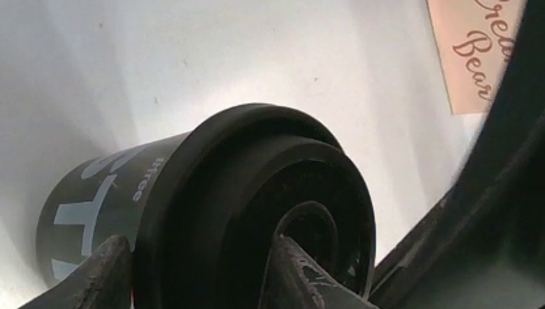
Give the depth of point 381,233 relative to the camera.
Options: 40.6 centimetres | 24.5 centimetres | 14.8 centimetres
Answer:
40.6 centimetres
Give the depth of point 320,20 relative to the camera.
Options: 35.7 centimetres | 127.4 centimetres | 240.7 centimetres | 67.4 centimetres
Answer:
35.7 centimetres
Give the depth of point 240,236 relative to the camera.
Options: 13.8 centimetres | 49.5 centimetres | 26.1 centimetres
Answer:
13.8 centimetres
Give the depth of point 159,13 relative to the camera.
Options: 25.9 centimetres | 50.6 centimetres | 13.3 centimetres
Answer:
25.9 centimetres
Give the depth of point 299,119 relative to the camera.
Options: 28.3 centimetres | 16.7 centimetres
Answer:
16.7 centimetres
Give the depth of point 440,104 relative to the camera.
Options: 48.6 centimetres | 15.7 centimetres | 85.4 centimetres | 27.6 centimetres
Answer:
48.6 centimetres
